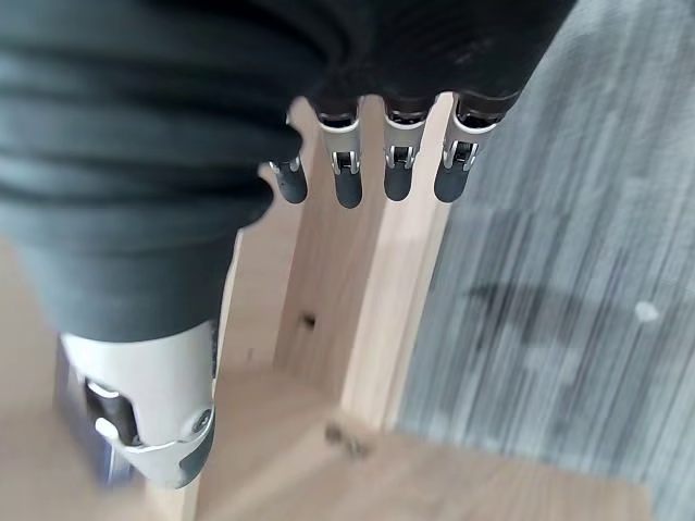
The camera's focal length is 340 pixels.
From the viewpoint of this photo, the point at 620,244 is 54.2 cm away.
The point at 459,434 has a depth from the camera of 64.2 cm.
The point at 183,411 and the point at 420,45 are 9.0 cm apart.
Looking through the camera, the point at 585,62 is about 59.1 cm away.
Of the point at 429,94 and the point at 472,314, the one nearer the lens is the point at 429,94.
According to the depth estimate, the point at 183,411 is 7.4 cm from the camera.
